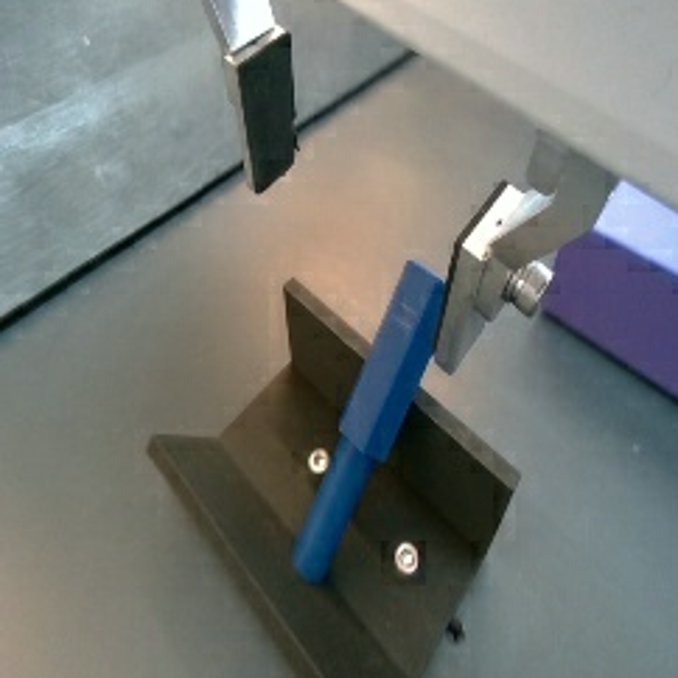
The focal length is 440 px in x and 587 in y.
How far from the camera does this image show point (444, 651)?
17.1 cm

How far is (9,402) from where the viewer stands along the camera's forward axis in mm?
235

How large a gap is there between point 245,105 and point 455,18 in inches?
3.93

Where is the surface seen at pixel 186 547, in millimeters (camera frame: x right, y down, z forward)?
(-68, 70, 193)

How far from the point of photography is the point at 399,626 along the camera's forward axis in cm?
16.9

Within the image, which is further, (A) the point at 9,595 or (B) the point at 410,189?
(B) the point at 410,189

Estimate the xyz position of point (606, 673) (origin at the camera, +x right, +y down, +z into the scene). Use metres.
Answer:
(0.101, 0.095, 0.167)

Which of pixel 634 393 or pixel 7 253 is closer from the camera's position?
pixel 634 393

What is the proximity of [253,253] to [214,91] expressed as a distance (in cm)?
11.9

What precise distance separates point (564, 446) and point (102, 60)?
347mm

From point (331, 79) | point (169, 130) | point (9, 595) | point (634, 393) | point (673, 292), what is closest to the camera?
point (9, 595)

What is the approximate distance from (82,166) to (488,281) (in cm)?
28.8

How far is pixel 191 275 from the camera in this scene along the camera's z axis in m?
0.287

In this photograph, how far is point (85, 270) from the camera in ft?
0.957

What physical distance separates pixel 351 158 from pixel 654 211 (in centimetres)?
21.2

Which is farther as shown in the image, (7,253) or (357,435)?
(7,253)

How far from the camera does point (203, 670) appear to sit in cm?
16.7

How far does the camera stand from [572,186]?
0.081m

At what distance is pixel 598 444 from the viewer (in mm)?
219

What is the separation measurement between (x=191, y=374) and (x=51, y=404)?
2.99 inches

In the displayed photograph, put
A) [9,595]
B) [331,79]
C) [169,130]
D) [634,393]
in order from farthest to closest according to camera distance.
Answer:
[331,79] → [169,130] → [634,393] → [9,595]

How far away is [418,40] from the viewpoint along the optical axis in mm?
75

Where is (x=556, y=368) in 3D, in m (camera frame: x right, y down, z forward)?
(0.120, 0.012, 0.244)
